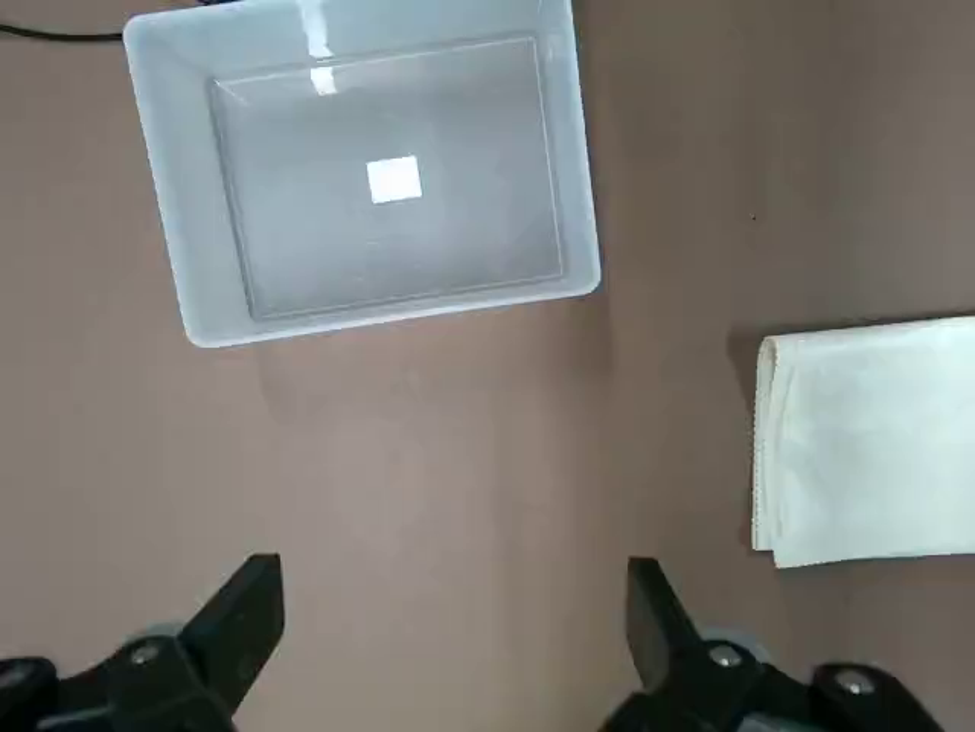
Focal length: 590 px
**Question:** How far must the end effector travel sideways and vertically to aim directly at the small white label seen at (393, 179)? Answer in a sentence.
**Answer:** The end effector points straight at the small white label seen at (393, 179) after shifting 8.6 centimeters to the left and 17.8 centimeters up.

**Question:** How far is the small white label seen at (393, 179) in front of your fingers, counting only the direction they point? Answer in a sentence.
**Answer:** Along where the gripper points, the separation between its tips and the small white label seen at (393, 179) is 40.4 centimeters.

